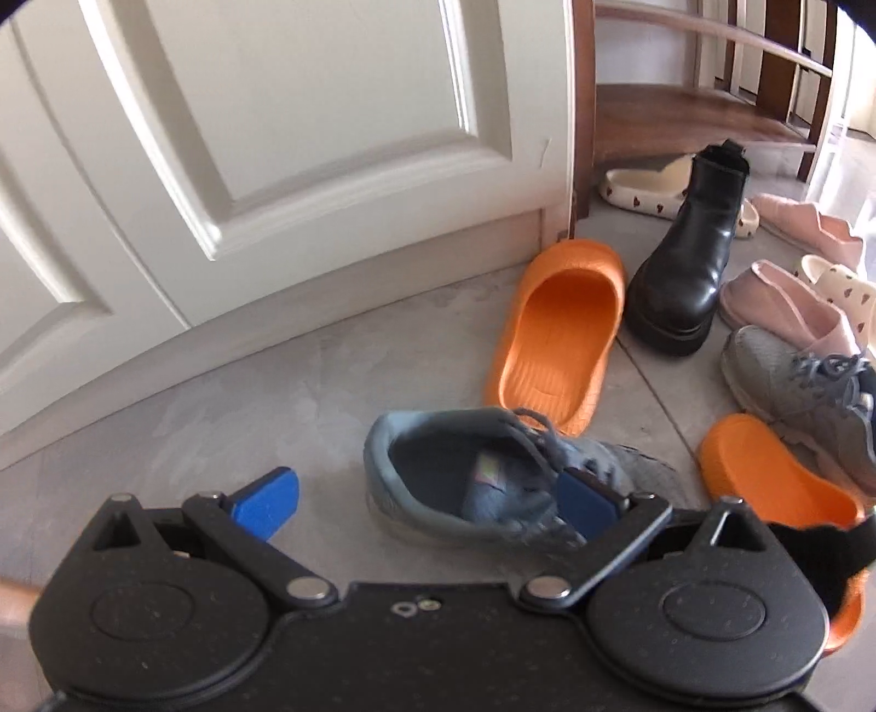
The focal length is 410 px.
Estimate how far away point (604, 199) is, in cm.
50.9
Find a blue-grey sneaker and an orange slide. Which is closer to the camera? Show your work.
Blue-grey sneaker: pixel (451, 475), depth ≈ 24.8 cm
Orange slide: pixel (564, 320), depth ≈ 35.1 cm
Depths: 24.8 < 35.1
Closer to the camera: blue-grey sneaker
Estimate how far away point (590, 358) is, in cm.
33.1
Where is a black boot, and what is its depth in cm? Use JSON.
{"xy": [673, 290], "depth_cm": 33.1}
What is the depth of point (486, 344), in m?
0.391
